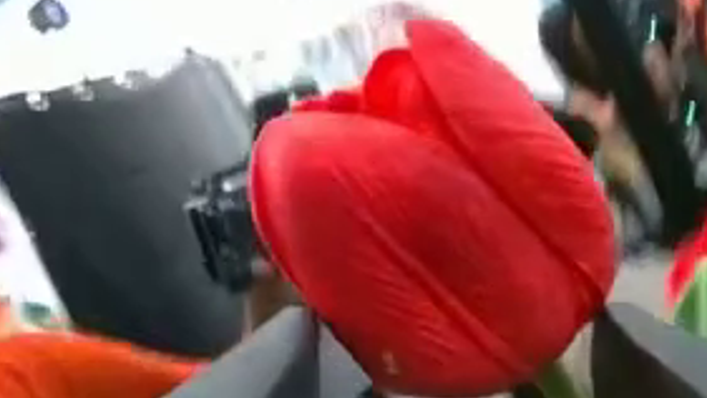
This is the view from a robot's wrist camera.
The spot at x=167, y=220 lies at roughly 2.35m from the camera.
Of the pair the spot at x=489, y=348 and the spot at x=33, y=117, the one farther out is the spot at x=33, y=117.
Along the camera's viewing axis, the spot at x=16, y=205 is 1.99m out.
As the crow flies, the spot at x=532, y=295 to the spot at x=466, y=243 is 0.01m.
